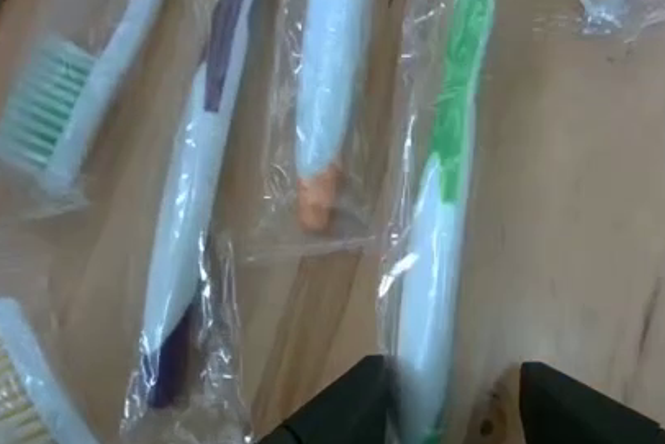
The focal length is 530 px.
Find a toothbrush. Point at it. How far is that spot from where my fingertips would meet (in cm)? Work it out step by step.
Where the fingertips would meet: pixel (455, 381), depth ≈ 11.0 cm
Toothbrush: pixel (58, 105), depth ≈ 10.7 cm
Forward = object depth - fingertip depth = 10.7 - 11.0 = -0.3 cm
Right of the fingertips ≈ -8.1 cm
Down from the fingertips ≈ -5.6 cm
Straight-line distance = √(forward² + right² + down²) = √((-0.3)² + (-8.1)² + (-5.6)²) = 9.9 cm
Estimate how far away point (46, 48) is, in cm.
11.1
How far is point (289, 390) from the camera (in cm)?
10.5
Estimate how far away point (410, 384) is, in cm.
10.1
